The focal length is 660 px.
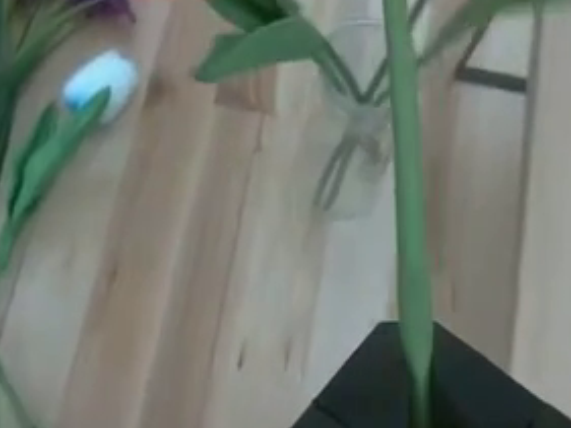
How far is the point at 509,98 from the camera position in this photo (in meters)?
0.441

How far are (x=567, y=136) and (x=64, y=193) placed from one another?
0.292 metres

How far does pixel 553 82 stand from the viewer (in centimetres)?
28.0

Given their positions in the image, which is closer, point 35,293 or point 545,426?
point 545,426

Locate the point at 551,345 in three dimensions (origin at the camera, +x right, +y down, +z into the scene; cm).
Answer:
(10.4, 5.1, 24.7)

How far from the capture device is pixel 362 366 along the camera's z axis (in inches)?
3.35

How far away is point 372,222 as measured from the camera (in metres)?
0.413

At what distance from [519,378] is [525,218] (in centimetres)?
6.5

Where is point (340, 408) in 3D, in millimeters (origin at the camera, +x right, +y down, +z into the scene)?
(6, 22, 73)

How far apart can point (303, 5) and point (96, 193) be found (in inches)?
7.39

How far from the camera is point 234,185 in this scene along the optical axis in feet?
1.372

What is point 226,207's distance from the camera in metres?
0.414

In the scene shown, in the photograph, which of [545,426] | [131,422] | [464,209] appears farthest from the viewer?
[464,209]

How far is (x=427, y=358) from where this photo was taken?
8.8cm

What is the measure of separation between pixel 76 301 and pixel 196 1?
213mm

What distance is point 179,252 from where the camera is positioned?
40.5 centimetres

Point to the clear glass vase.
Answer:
(356, 155)
